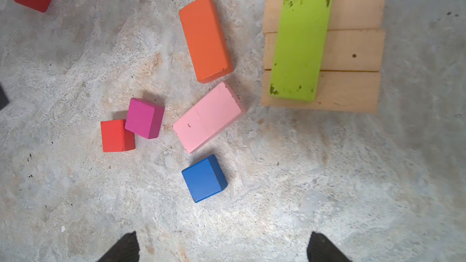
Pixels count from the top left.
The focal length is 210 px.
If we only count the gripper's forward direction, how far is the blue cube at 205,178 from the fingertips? It's 7.9cm.
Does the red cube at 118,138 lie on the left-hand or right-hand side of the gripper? My answer: left.
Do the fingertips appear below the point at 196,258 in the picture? No.
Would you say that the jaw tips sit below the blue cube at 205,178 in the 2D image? Yes.
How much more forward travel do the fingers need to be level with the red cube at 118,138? Roughly 12.0cm.
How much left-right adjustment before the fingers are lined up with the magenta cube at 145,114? Should be 7.0cm to the left.
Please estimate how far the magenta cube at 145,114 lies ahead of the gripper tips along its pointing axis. Roughly 11.8cm.
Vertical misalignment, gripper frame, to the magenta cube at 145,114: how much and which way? Go 1.0cm up.
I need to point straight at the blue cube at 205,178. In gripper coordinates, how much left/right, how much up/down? The gripper should go 1.3cm to the left and 2.9cm down.
